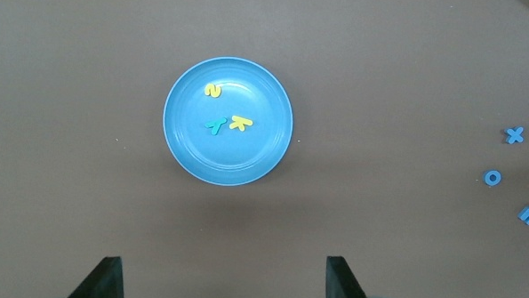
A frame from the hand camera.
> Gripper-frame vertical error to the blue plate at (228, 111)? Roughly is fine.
A correction of 64 mm up.
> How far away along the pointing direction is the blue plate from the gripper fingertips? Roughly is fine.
Roughly 383 mm.
